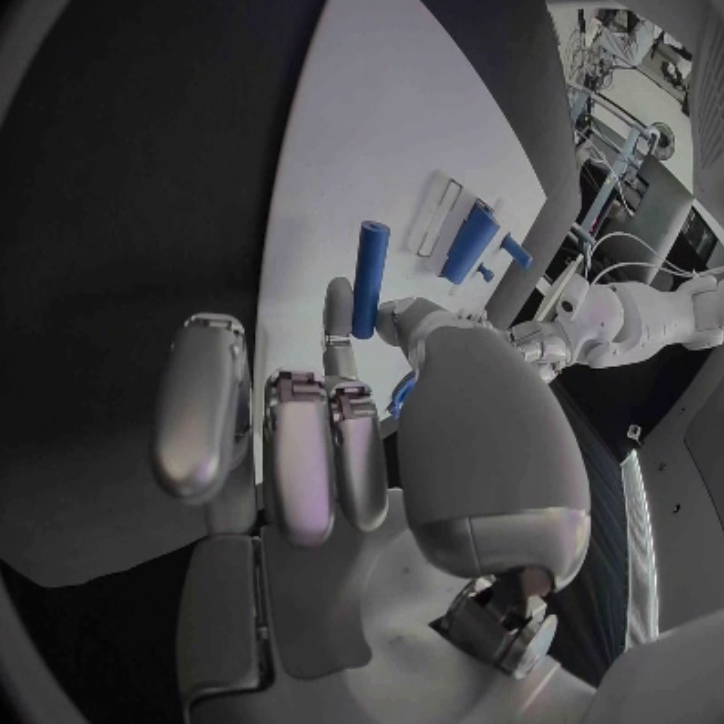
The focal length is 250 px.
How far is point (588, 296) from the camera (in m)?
0.307
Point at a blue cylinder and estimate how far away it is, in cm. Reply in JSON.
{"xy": [482, 225], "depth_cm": 18.3}
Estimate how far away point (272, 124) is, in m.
0.086
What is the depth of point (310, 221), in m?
0.127
